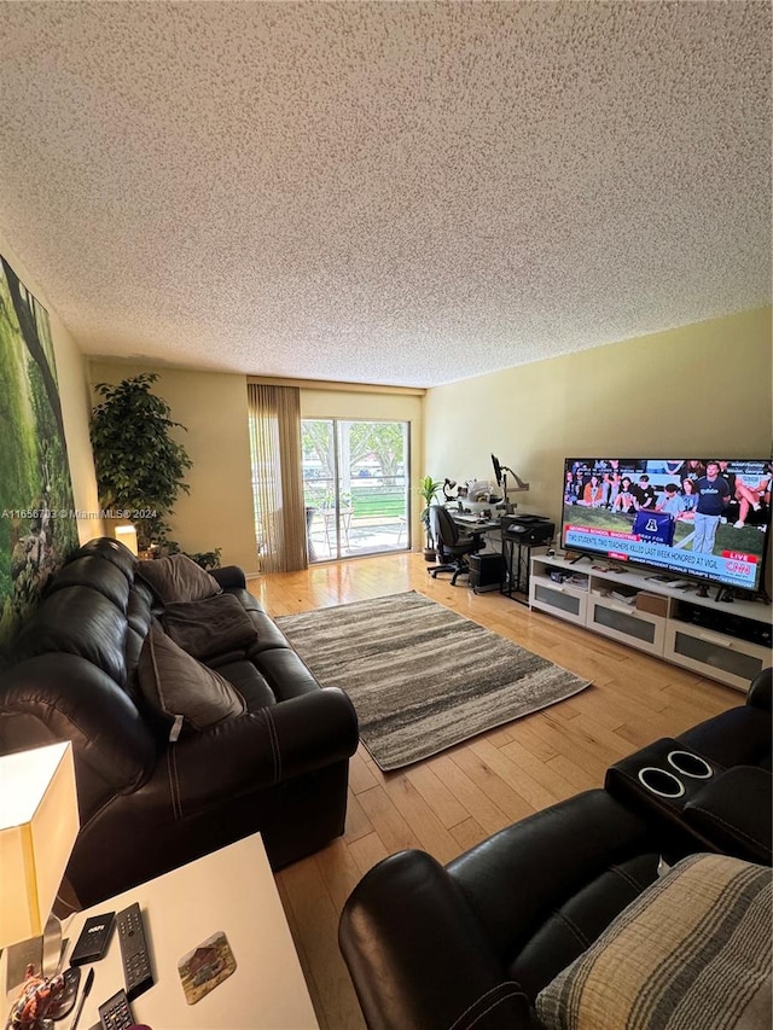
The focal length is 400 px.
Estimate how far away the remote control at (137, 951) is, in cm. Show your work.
Edge pixels: (128, 906), (142, 994)
Actual size across the line of sight ≈ 18.0 cm
Size in the image = √((142 − 128)² + (994 − 906)²) = 89 px
Distance from the camera = focal length × actual size / size in the image = 400 × 18.0 / 89 = 80.9 cm
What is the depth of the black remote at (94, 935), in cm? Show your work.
Edge pixels: (113, 911), (70, 966)
Actual size across the line of sight ≈ 14.3 cm
Size in the image = √((113 − 70)² + (966 − 911)²) = 70 px
Distance from the camera = focal length × actual size / size in the image = 400 × 14.3 / 70 = 81.7 cm
